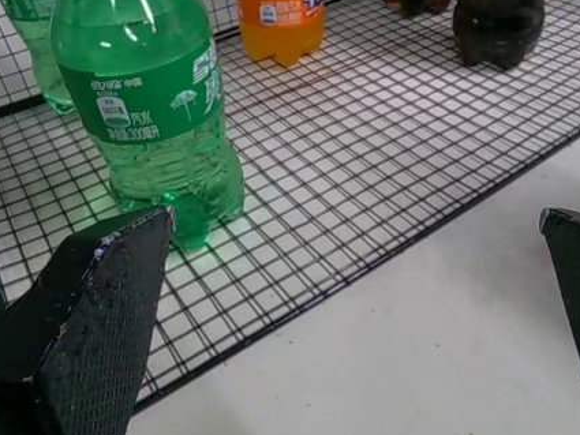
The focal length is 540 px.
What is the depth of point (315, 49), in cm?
39.1
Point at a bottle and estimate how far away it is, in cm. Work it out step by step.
Pixel: (134, 44)
Edges: (66, 80), (209, 25)
Span in pixels = √((209 - 66)² + (80 - 25)²) = 153 px
True span ≈ 5.8 cm
Distance = focal length × true span / span in pixels = 540 × 5.8 / 153 = 20.5 cm
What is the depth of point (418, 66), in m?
0.38
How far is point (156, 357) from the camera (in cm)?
21.4
